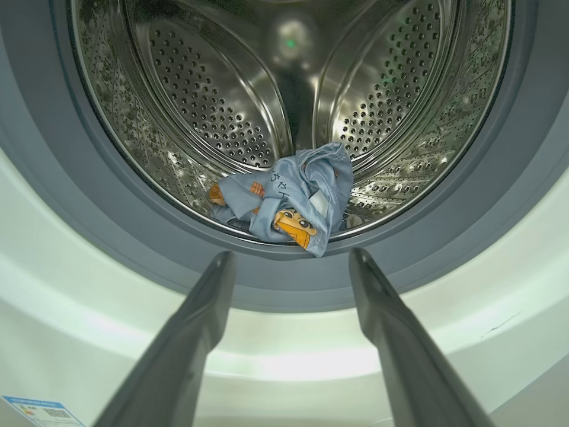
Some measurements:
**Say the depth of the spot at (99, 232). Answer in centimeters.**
18.2 centimeters

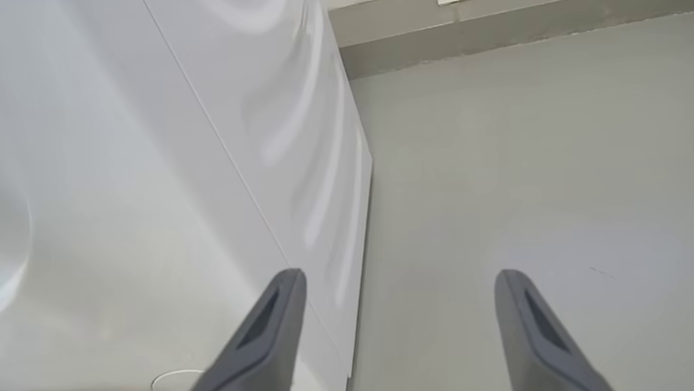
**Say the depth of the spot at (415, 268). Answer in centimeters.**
55.1 centimeters

